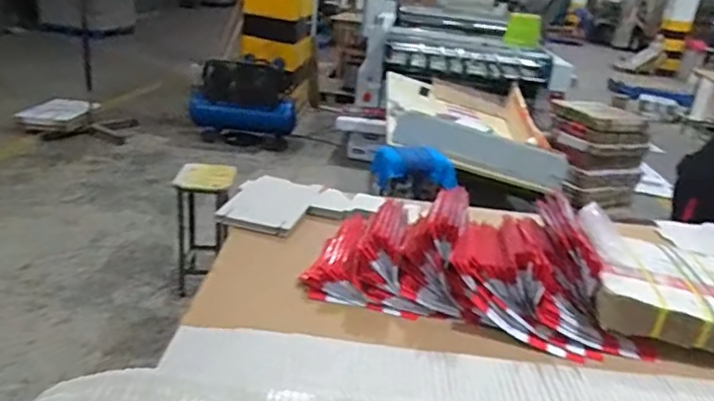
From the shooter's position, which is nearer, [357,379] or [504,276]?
[357,379]

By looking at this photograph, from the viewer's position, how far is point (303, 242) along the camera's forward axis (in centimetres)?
155.9

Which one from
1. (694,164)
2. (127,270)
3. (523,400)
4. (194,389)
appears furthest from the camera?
(127,270)

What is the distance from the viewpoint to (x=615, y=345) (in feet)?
4.310

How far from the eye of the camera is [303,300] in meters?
1.376

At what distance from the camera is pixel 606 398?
1110 mm

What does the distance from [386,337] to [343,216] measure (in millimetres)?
545

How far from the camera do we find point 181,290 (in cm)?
243.6

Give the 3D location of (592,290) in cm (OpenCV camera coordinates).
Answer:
(55.6, 21.4, 132.5)

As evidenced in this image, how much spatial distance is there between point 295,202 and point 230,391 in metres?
0.781

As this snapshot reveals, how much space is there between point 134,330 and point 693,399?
191.7 centimetres

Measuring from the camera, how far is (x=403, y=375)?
1146 millimetres

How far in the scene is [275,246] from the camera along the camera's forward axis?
5.152 ft

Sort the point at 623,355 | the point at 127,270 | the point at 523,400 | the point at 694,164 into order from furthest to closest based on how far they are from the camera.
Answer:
the point at 127,270 → the point at 694,164 → the point at 623,355 → the point at 523,400

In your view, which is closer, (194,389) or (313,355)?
(194,389)

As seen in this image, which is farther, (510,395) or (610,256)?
(610,256)

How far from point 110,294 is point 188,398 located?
154.8 centimetres

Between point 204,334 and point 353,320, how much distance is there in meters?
0.337

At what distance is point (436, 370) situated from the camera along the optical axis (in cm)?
117.4

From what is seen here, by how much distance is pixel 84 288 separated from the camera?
7.531 ft

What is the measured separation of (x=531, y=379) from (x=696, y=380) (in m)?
0.375

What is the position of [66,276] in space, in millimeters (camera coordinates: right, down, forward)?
(-1174, 307, 2335)

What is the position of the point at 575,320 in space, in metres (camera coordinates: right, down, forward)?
(0.523, 0.288, 1.340)
